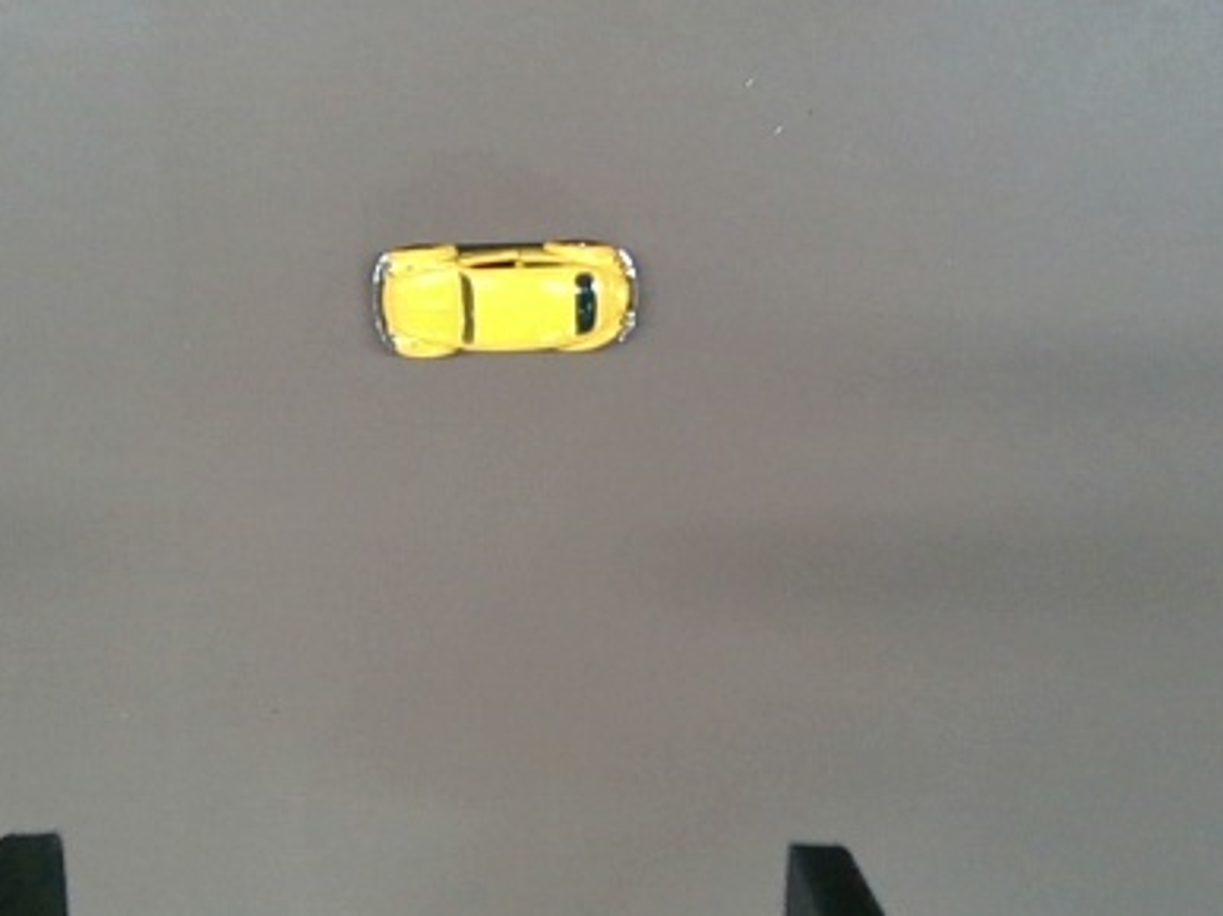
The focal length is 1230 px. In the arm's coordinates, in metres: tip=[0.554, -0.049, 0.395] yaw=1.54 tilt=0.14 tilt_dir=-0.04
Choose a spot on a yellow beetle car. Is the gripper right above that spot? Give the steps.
Yellow beetle car: pixel (504, 298)
Spot straight below the gripper: (482, 348)
Offset right in the image: about 0.009 m
Offset up in the image: about 0.022 m
Image right, in the arm's axes = (cos(yaw), sin(yaw)) = (cos(1.54), sin(1.54)) = (0.031, 1.000)
Image up, in the arm's axes = (-sin(yaw), cos(yaw)) = (-1.000, 0.031)
Move = offset right * image right + offset up * image up = 0.009 * (0.031, 1.000) + 0.022 * (-1.000, 0.031) = (-0.022, 0.010) m
Target = tip + move = (0.554, -0.049) + (-0.022, 0.010) = (0.532, -0.039) m
Distance to move = sqrt((-0.022)^2 + 0.010^2) = 0.024 m
Lined up (within 0.02 m)? 0.024 >= 0.02, so no
